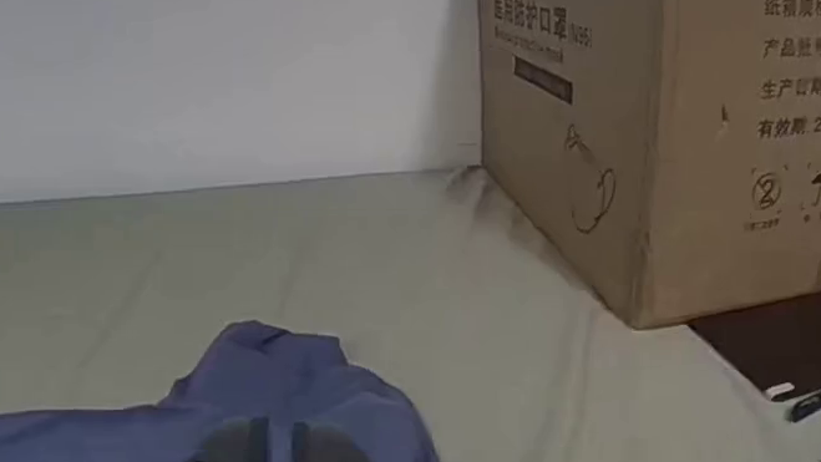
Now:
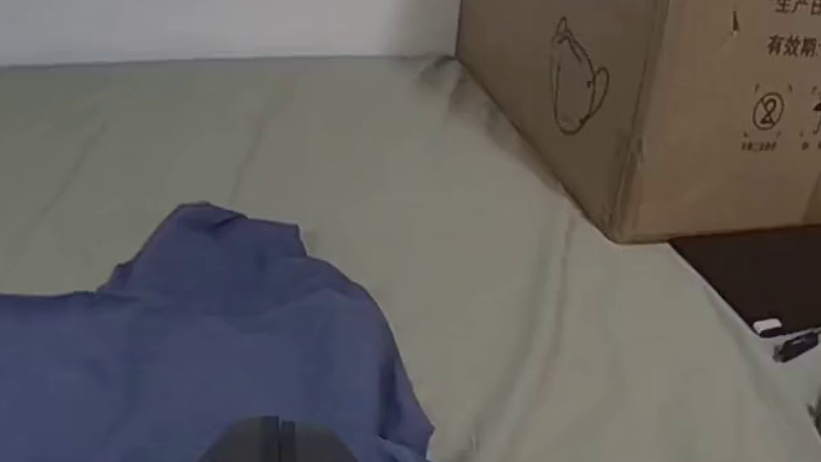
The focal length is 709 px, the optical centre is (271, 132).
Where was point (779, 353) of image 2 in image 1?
[790, 414]
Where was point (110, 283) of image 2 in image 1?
[170, 396]
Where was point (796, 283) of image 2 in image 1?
[810, 347]
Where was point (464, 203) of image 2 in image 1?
[491, 305]
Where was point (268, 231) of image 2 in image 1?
[311, 343]
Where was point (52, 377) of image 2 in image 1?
out of view
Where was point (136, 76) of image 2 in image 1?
[181, 205]
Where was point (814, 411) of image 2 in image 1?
out of view
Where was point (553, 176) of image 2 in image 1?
[575, 272]
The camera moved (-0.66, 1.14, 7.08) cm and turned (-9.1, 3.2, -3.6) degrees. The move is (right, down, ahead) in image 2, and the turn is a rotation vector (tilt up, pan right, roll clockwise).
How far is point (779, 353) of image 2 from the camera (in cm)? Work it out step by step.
In image 1: (790, 414)
Lens distortion: too large to triangulate
Depth ≈ 46.5 cm
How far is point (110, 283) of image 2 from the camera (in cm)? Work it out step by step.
In image 1: (170, 396)
Lens distortion: too large to triangulate
Depth ≈ 57.5 cm
